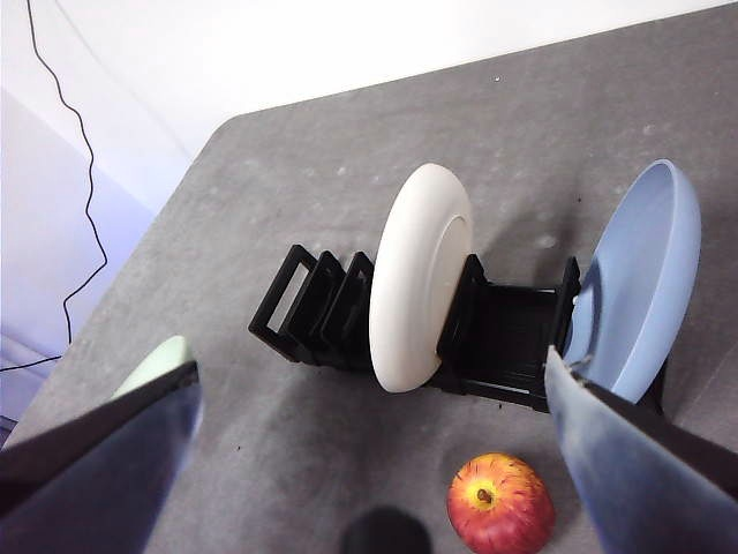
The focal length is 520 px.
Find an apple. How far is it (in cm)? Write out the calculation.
Location: (498, 502)
Endpoints: (447, 503), (551, 503)
Size in pixels = 551 - 447 = 104 px
Actual size ≈ 7.3 cm
Distance = focal length * actual size / size in pixels = 520 * 7.3 / 104 = 36.5 cm
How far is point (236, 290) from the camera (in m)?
0.762
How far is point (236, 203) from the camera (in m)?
0.905
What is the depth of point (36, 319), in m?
1.374
